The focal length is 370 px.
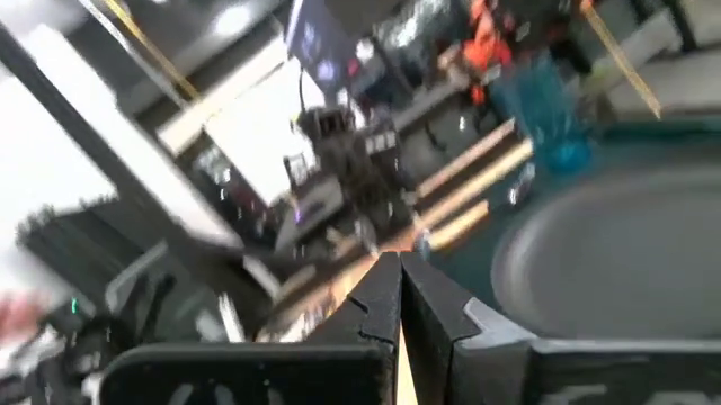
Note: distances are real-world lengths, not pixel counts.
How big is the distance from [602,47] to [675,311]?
12.391 feet

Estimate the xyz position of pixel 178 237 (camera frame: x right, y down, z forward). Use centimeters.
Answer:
(-37.5, 6.7, 71.5)

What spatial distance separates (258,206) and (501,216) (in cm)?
318.7

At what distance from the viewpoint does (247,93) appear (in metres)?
3.074

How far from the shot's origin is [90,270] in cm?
234.7

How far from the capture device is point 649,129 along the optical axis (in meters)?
0.462

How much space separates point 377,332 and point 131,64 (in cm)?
383.8

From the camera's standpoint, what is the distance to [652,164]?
1.235ft

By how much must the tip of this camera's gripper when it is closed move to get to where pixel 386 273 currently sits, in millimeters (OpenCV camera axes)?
(-6, -2, -23)

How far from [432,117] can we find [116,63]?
3177mm

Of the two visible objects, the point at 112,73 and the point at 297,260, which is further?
the point at 112,73

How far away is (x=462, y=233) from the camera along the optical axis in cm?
58.7

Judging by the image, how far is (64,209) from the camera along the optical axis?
2.393 meters

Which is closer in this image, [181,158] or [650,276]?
[650,276]

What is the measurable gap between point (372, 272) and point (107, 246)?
299.5cm

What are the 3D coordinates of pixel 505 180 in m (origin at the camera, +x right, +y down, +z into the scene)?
(0.237, -0.041, 0.634)

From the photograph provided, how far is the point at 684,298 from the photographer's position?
263 millimetres

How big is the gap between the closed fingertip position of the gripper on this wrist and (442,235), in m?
0.508

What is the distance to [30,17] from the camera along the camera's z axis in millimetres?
2851

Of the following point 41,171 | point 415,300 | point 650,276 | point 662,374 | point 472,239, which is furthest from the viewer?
point 41,171

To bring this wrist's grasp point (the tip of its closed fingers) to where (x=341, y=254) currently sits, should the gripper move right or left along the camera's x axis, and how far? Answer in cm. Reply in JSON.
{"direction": "left", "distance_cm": 6.8}

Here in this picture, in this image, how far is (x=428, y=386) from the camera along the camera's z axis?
7.4 centimetres

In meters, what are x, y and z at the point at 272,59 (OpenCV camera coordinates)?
(-0.820, -1.230, 3.081)

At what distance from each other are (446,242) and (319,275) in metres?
0.328

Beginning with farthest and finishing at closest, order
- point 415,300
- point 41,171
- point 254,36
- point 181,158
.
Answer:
point 181,158 > point 254,36 > point 41,171 > point 415,300

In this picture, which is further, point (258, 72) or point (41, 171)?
point (258, 72)

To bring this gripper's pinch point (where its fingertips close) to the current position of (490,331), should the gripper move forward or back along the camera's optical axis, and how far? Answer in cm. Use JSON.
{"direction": "back", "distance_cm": 4.8}
